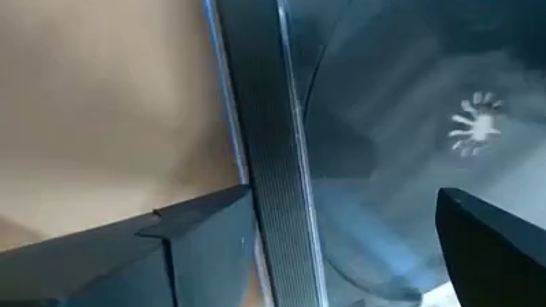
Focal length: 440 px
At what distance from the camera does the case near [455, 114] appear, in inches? The depth is 5.7 in.
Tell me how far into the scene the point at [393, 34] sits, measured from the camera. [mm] About 125 mm from the camera.
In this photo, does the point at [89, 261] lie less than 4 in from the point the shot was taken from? yes
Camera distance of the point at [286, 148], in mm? Close to 118 mm.
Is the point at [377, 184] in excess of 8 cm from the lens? yes
